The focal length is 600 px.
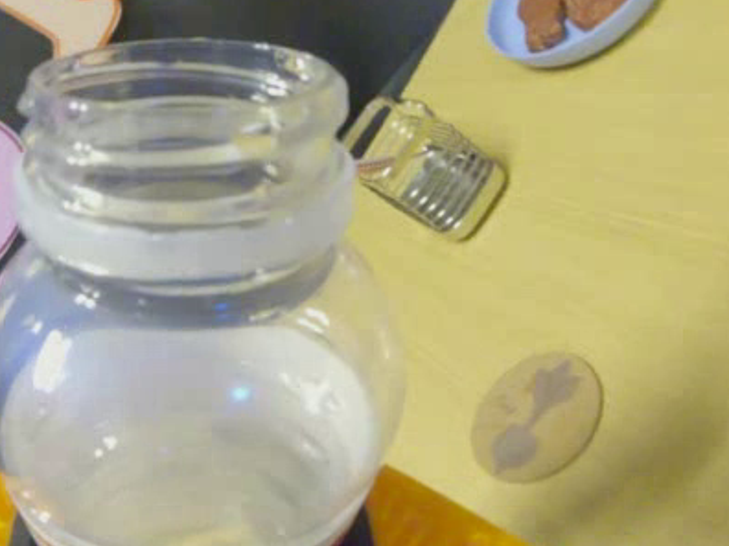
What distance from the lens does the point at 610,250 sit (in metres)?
0.359

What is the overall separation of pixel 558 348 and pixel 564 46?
0.932ft

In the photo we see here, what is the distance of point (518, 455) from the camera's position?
32.3 centimetres

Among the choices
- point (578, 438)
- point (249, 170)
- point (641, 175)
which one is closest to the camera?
point (249, 170)

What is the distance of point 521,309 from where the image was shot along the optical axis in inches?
15.37

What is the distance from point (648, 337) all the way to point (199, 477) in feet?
0.960

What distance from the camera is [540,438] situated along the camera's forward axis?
0.320 m

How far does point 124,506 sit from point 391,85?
2.469 ft

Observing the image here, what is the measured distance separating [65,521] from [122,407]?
2.7 cm

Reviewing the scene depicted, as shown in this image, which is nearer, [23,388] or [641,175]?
[23,388]

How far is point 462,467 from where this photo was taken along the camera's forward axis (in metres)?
0.347

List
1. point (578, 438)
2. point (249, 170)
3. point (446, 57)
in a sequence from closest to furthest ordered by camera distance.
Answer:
point (249, 170), point (578, 438), point (446, 57)

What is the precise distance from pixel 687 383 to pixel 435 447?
168mm

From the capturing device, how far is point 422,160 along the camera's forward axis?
0.423 m

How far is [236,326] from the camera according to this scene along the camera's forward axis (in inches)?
2.92

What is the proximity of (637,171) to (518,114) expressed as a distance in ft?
0.530

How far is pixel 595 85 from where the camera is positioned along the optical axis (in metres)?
0.439

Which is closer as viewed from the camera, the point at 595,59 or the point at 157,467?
the point at 157,467

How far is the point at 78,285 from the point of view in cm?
6.9

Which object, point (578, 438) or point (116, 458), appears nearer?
point (116, 458)

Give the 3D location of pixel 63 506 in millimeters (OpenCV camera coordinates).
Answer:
(-41, 41, 74)

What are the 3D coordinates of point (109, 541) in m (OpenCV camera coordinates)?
(-0.034, 0.047, 0.076)

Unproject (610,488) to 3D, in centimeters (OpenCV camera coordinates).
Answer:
(13.1, 12.3, 27.0)
